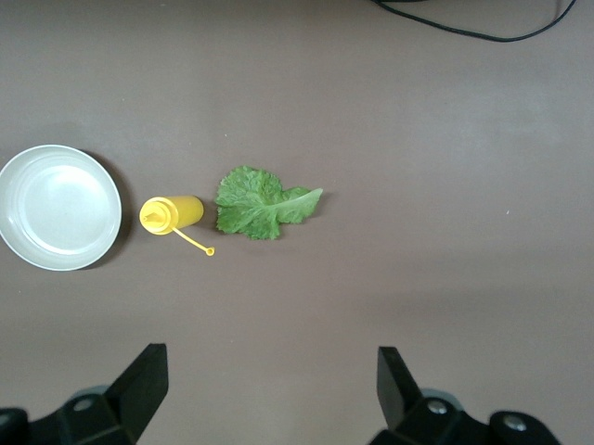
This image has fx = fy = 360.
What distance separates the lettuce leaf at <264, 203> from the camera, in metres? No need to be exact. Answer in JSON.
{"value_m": 0.56}

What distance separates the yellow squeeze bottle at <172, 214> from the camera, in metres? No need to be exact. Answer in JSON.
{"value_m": 0.44}

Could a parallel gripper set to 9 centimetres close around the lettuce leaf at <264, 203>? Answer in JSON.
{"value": false}

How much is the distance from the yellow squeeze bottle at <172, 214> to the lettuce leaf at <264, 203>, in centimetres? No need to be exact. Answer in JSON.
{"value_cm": 16}

